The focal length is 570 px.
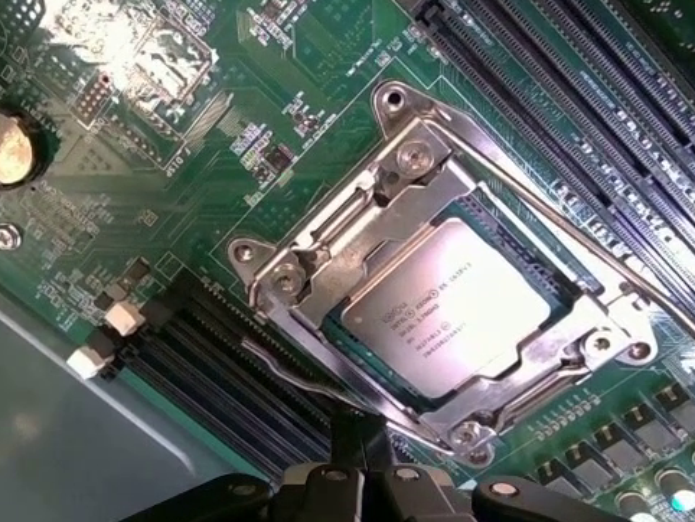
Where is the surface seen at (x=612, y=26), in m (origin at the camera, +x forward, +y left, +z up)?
(0.124, -0.057, 0.050)

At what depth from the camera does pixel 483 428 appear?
166 mm

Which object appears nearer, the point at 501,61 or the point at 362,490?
the point at 362,490

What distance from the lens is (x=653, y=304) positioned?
0.152 meters

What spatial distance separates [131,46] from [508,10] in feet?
0.287

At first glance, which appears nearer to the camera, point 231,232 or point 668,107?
point 668,107

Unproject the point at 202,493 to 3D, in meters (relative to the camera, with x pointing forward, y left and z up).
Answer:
(0.097, 0.025, -0.040)

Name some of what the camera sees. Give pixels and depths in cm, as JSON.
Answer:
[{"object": "green motherboard", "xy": [287, 93], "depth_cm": 13.7}, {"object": "cpu", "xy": [454, 315], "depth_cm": 14.9}, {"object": "thin retention lever", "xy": [302, 382], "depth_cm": 16.9}]

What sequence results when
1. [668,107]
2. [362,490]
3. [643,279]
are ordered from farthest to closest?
[643,279] → [668,107] → [362,490]

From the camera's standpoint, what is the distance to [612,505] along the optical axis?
7.12 inches

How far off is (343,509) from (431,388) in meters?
0.070

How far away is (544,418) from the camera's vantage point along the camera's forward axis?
0.170 meters

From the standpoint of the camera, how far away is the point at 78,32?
134mm

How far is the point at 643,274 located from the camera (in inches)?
5.82

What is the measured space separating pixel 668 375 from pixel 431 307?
7.1 cm

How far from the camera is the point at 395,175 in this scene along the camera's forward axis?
139 millimetres

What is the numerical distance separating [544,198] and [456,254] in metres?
0.025

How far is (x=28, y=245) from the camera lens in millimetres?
160
